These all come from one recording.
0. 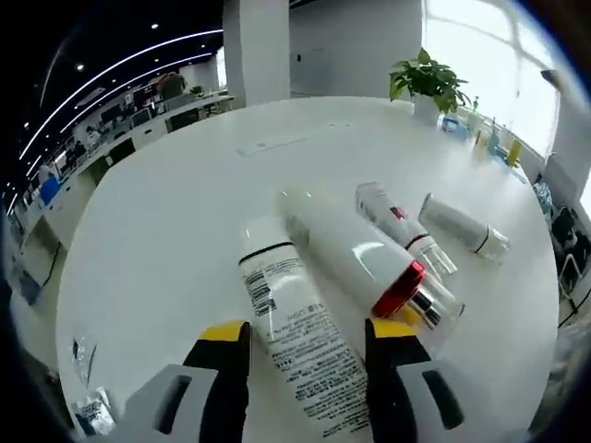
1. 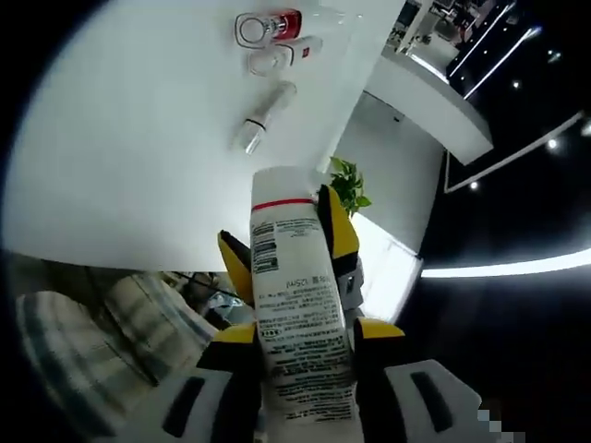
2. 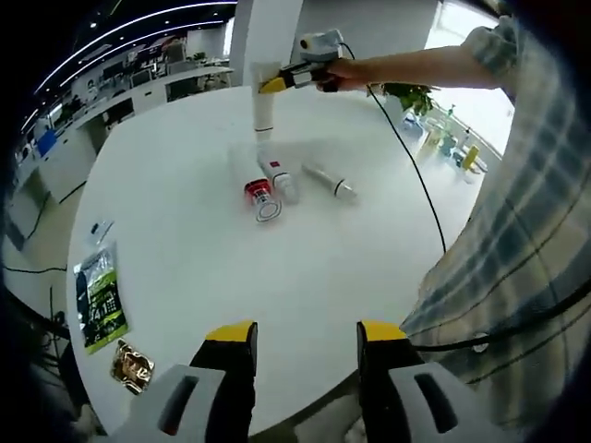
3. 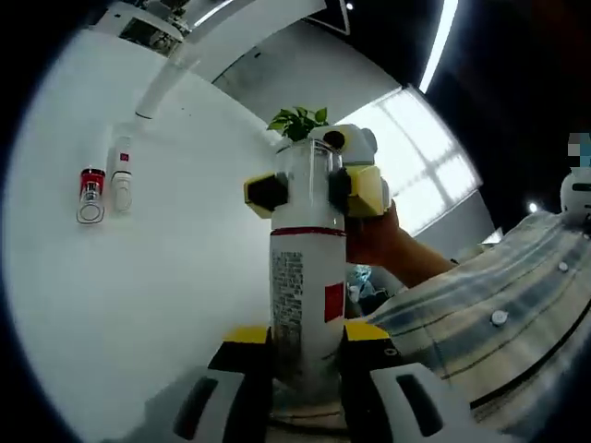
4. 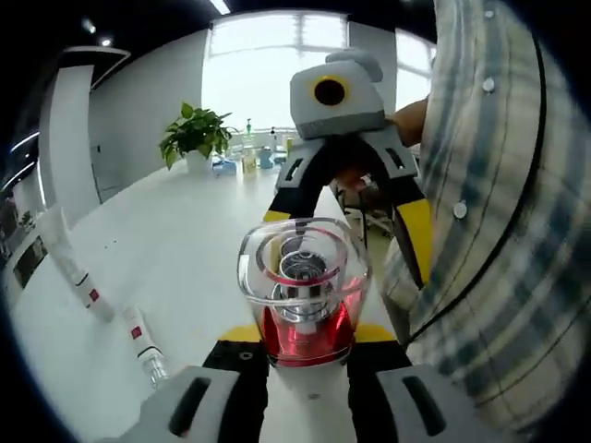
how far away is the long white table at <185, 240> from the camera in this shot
13.6 inches.
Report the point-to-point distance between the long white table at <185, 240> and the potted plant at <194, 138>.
25.6 inches.
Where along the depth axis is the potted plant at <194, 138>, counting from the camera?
28.6 inches.
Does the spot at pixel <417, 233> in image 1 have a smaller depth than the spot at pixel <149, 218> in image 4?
No.
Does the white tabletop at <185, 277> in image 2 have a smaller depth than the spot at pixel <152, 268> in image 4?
Yes.
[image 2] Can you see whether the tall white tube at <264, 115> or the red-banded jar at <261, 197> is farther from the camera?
The tall white tube.
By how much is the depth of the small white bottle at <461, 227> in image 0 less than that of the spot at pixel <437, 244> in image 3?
76.9 inches.
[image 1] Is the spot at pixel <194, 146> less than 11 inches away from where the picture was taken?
Yes.
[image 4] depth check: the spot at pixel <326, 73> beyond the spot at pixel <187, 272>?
No.
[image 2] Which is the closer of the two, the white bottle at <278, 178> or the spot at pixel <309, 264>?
The spot at pixel <309, 264>.
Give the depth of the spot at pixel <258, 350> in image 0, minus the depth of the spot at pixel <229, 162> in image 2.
-9.5 inches.
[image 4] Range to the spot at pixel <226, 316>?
8.3 inches.
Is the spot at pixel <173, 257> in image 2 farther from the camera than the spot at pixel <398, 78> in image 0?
No.
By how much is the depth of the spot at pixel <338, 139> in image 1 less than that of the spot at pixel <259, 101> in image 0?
29.7 inches.
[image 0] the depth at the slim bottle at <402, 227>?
5.6 inches.
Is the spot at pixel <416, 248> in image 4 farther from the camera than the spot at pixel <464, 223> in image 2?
No.
